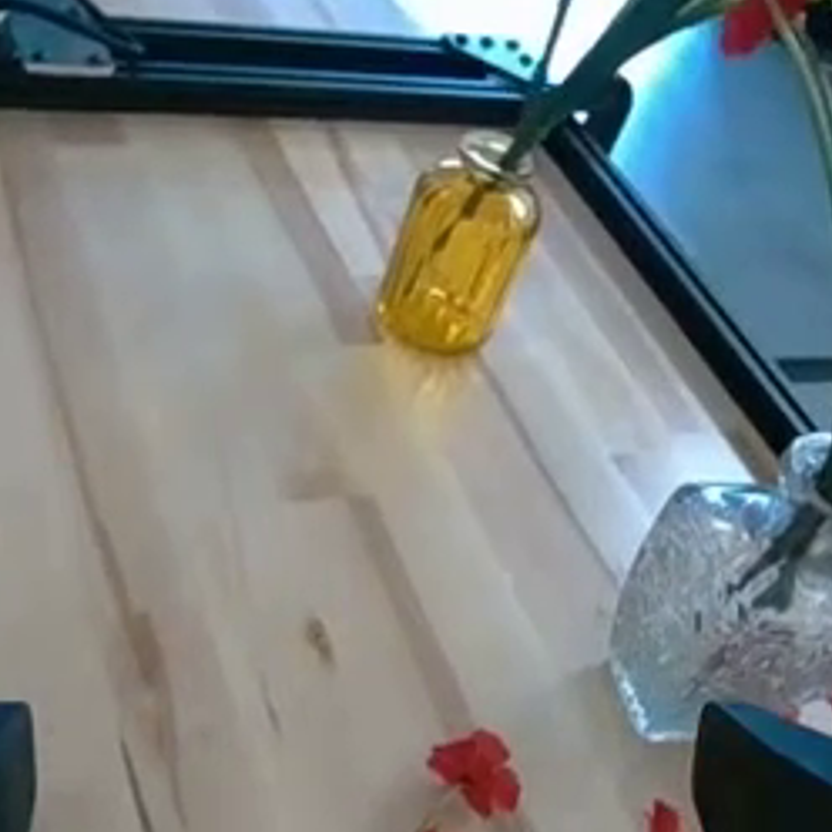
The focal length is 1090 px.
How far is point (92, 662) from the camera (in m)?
0.390
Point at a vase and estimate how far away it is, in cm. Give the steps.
Location: (753, 605)
Edge pixels: (722, 485), (811, 699)
Apparent size = sqrt((811 - 722)^2 + (699 - 485)^2) = 232 px
Real size ≈ 8.3 cm
Depth = focal length * real size / apparent size = 1090 * 8.3 / 232 = 39.0 cm
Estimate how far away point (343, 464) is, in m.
0.480
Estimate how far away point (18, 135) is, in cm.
58.4
